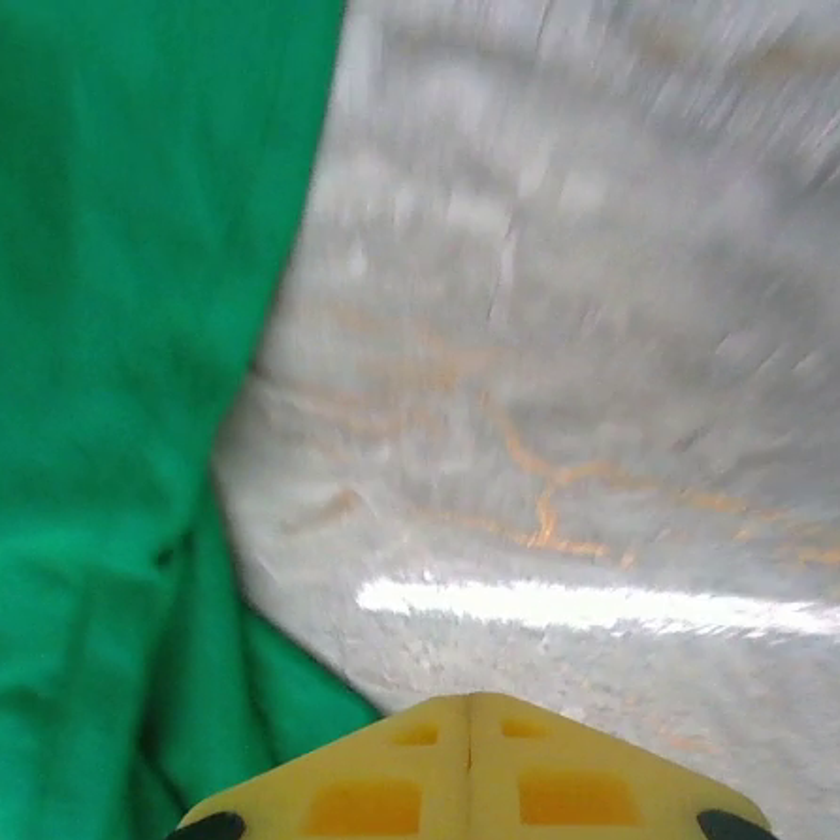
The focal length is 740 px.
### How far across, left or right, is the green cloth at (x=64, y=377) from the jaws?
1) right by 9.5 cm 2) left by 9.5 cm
2

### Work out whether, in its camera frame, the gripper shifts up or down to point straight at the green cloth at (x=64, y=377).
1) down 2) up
2

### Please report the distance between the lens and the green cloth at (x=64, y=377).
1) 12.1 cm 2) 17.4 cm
2

